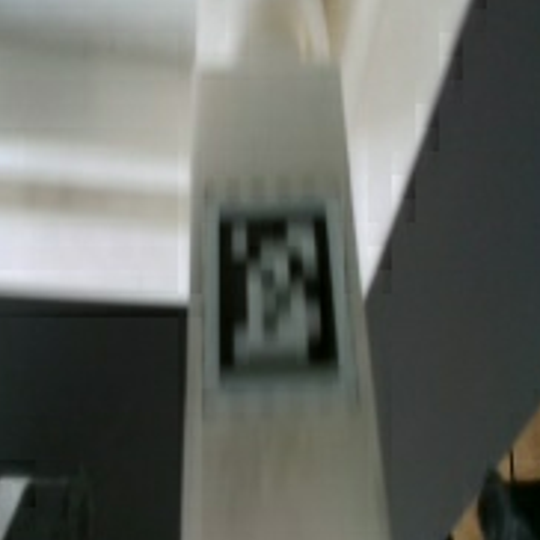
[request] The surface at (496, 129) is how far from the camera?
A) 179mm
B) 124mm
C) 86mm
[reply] A)
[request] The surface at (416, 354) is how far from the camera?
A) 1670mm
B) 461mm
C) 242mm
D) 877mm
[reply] C)
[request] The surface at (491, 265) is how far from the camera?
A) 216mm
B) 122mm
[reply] A)
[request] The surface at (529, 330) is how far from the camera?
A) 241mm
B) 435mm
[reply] A)
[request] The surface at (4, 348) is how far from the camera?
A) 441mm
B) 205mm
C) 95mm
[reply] B)
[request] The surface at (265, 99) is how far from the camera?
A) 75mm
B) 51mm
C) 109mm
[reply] C)
